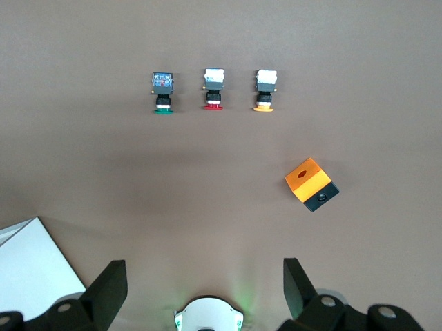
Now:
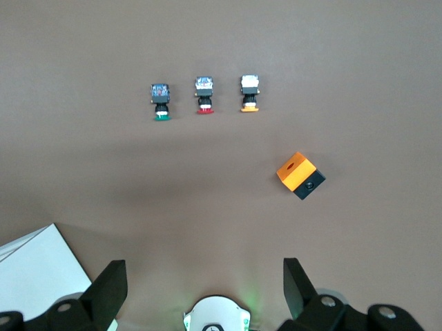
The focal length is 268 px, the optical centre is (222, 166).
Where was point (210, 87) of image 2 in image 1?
[221, 80]
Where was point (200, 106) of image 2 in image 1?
[208, 101]
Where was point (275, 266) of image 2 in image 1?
[273, 270]
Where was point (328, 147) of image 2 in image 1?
[343, 155]
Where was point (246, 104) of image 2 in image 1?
[260, 103]
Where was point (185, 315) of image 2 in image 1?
[176, 314]
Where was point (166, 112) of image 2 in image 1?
[169, 106]
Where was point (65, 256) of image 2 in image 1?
[50, 252]
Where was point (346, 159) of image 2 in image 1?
[360, 169]
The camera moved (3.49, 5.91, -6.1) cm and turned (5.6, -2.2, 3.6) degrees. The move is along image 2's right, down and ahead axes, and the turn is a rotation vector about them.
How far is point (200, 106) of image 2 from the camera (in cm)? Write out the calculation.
Same point in image 1: (208, 101)
Lens distortion: small
Corrected for the turn = (208, 101) rotated by (-5.6, 2.2, -3.6) degrees = (215, 129)
Parallax in y = 129 − 106 = 23 px
Pixels from centre = 129 − 166 = -37 px
Depth = (focal length × move down − pixels from centre × move ahead) / parallax = (268 × 5.91 − (-37) × (-6.1)) / 23 = (1583.88 − 225.7) / 23 = 1358.18 / 23 = 59.1 cm
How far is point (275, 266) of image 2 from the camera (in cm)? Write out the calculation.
Same point in image 1: (273, 270)
Lens distortion: small
Corrected for the turn = (273, 270) rotated by (-5.6, 2.2, -3.6) degrees = (294, 299)
Parallax in y = 299 − 266 = 33 px
Pixels from centre = 299 − 166 = 133 px
Depth = (focal length × move down − pixels from centre × move ahead) / parallax = (268 × 5.91 − 133 × (-6.1)) / 33 = (1583.88 − (-811.3)) / 33 = 2395.18 / 33 = 72.6 cm
